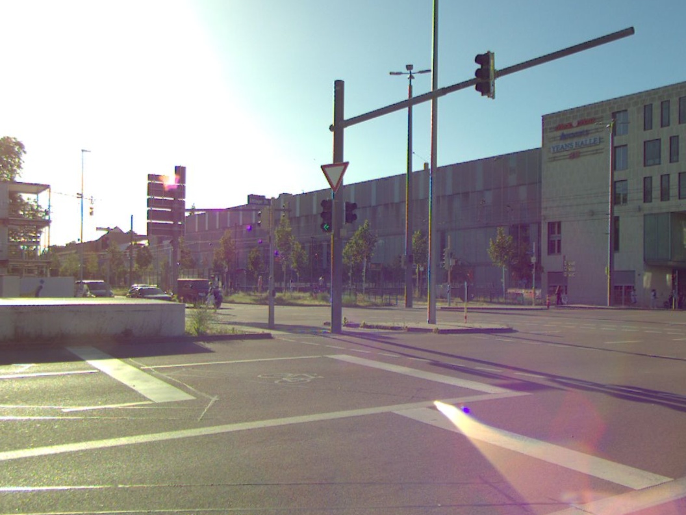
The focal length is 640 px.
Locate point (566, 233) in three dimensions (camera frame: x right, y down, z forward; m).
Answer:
(24.70, -2.54, 72.87)

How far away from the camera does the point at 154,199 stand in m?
32.3

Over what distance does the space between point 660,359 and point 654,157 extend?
199 feet

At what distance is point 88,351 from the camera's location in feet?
35.1

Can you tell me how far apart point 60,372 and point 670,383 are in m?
8.51

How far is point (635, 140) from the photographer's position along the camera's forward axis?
67.4 meters

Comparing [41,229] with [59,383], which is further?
[41,229]

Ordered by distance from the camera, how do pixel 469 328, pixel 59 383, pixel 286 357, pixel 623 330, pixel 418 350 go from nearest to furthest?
pixel 59 383 < pixel 286 357 < pixel 418 350 < pixel 469 328 < pixel 623 330

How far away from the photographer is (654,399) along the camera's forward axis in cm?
803

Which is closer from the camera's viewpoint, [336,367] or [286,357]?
[336,367]

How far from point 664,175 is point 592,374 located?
62480mm

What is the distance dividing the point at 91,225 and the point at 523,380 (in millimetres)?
20211

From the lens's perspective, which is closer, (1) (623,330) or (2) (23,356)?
(2) (23,356)

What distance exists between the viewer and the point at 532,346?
1332cm

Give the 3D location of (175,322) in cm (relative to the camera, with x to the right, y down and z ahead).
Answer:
(-359, 132, 1337)

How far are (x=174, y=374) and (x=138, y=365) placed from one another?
0.97 metres

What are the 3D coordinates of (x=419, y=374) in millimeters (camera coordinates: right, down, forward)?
(1078, 1620, 9233)

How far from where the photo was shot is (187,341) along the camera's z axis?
481 inches

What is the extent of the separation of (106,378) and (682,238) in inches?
2728

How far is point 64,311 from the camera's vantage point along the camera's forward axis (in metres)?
12.1

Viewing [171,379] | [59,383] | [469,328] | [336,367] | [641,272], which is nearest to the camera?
[59,383]

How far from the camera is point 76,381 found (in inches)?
311

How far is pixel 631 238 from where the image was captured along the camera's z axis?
220 ft
